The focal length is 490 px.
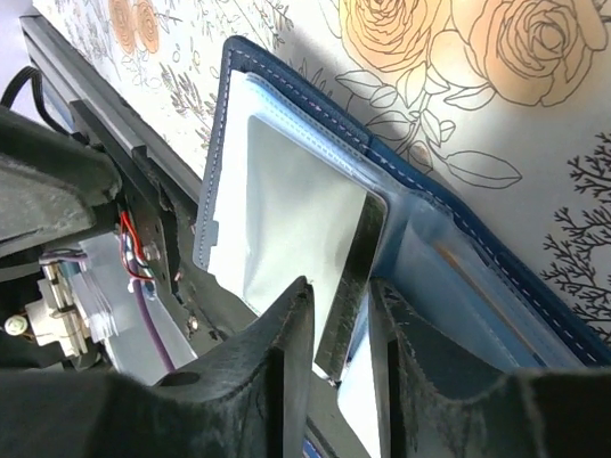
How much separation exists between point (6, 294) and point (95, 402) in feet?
4.749

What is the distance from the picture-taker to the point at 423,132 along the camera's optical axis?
0.121 metres

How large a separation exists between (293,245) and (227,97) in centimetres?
5.1

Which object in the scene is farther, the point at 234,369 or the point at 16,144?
the point at 16,144

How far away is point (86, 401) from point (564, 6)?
9.4 centimetres

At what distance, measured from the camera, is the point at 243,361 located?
8.5cm

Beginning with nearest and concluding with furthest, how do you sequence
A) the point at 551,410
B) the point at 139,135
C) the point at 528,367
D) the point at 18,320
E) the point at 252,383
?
1. the point at 551,410
2. the point at 252,383
3. the point at 528,367
4. the point at 139,135
5. the point at 18,320

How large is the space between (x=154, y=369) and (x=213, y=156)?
433 millimetres

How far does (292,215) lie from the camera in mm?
160

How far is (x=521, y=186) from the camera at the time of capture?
0.102m

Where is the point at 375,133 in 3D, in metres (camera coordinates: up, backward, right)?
(0.026, -0.136, 0.020)

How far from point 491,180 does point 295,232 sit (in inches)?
2.80

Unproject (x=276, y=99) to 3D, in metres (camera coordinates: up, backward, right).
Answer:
(0.036, -0.140, -0.008)

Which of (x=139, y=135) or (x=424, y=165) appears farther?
(x=139, y=135)

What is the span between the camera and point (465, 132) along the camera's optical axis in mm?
111

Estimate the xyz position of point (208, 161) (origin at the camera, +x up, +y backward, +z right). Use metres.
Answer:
(0.023, -0.173, -0.033)

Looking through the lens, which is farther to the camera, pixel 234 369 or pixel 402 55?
pixel 402 55

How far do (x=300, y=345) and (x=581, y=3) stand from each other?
8.7 cm

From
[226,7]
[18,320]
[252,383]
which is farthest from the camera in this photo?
[18,320]

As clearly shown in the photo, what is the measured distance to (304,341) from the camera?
0.122m

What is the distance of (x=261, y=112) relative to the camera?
0.483ft

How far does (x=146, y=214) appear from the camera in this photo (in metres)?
0.332

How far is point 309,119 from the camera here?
0.450 feet
